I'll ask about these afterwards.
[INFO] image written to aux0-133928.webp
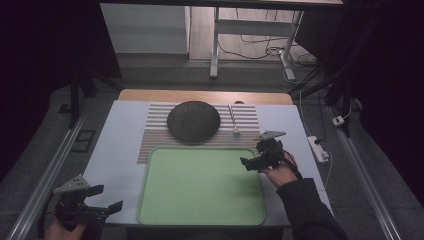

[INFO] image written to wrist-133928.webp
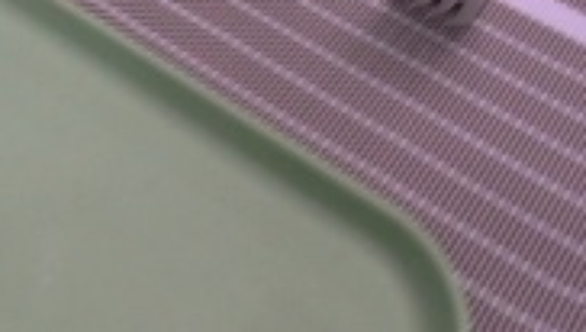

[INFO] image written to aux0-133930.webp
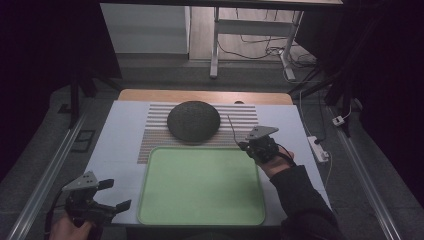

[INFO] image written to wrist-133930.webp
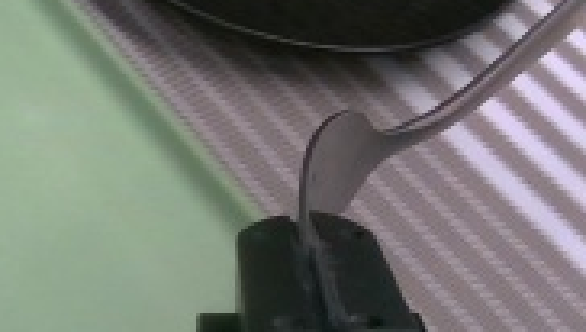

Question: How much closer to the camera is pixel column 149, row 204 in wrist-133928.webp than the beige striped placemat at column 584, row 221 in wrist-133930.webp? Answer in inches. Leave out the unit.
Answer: 3.3

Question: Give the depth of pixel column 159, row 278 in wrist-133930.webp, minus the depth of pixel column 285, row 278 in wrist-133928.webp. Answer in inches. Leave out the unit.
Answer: 1.5

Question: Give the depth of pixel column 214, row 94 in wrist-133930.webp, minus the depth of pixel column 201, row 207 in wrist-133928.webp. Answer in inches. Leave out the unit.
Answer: 3.1

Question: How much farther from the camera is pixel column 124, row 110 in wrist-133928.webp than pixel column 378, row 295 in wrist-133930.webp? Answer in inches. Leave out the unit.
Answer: 3.9

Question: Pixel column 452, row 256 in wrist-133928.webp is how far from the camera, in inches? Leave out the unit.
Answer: 7.0

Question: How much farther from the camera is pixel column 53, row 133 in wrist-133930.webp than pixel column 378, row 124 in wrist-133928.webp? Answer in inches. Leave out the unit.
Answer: 1.2

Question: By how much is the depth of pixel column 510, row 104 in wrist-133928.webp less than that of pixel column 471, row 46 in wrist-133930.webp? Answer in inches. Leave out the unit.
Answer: 3.7

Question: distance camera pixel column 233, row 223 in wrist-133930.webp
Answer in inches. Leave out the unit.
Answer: 8.6

